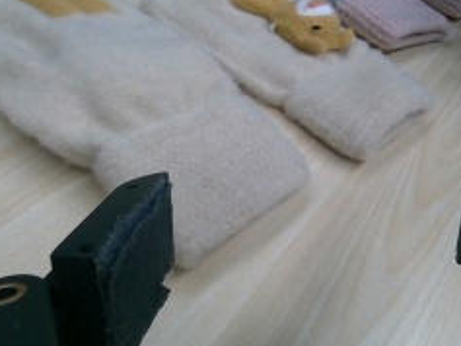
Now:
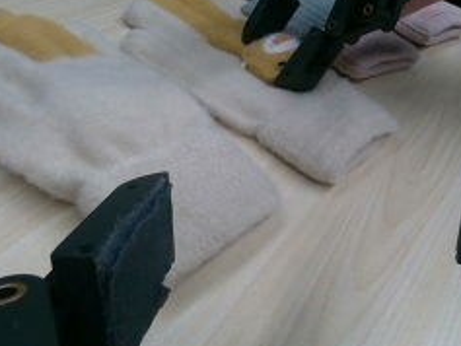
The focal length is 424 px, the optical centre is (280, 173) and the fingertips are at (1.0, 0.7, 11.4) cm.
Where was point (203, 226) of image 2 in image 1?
[229, 199]
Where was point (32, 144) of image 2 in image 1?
[45, 105]
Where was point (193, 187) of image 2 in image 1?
[218, 157]
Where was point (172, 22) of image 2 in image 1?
out of view
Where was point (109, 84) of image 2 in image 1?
[128, 43]
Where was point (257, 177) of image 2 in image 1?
[285, 149]
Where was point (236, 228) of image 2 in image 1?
[263, 202]
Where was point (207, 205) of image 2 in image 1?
[232, 176]
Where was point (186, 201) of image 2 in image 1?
[210, 172]
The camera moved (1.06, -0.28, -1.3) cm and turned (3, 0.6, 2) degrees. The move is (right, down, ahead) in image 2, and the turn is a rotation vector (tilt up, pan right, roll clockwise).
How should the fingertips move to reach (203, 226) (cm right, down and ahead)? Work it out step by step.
Match in image 1: (229, 199)
Lens distortion: small
Without the rotation = (229, 199) rotated by (-3, -0.6, -2) degrees = (226, 223)
Parallax in x = 226 − 203 = 23 px
Pixels from centre = 226 − 280 = -54 px
Depth = (focal length × move right − pixels from centre × move ahead) ÷ parallax = (424 × 1.06 − (-54) × (-1.3)) ÷ 23 = (449.44 − 70.2) ÷ 23 = 379.24 ÷ 23 = 16.5 cm
Right of the camera = (x − centre x) × depth ÷ focal length = (203 − 280) × 16.5 ÷ 424 = -3.0 cm
Down from the camera = (y − centre y) × depth ÷ focal length = (226 − 173) × 16.5 ÷ 424 = 2.1 cm
From the fingertips = (right, down, depth) − fingertips = (-3.0, 2.1, 16.5) − (1.0, 0.7, 11.4) = (-4.0, 1.4, 5.1) cm
Would the fingertips close on that exact spot? no
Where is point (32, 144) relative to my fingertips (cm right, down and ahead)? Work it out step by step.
Match in image 1: (45, 105)
Lens distortion: small
Without the rotation = (45, 105) rotated by (-3, -0.6, -2) degrees = (39, 136)
Parallax in y = 136 − 144 = -8 px, too small to triangulate
Depth ≈ 17.8 cm
Right of the camera = (x − centre x) × depth ÷ focal length = (32 − 280) × 17.8 ÷ 424 = -10.4 cm
Down from the camera = (y − centre y) × depth ÷ focal length = (144 − 173) × 17.8 ÷ 424 = -1.2 cm
From the fingertips = (right, down, depth) − fingertips = (-10.4, -1.2, 17.8) − (1.0, 0.7, 11.4) = (-11.4, -1.9, 6.4) cm
Would the fingertips close on that exact spot? no
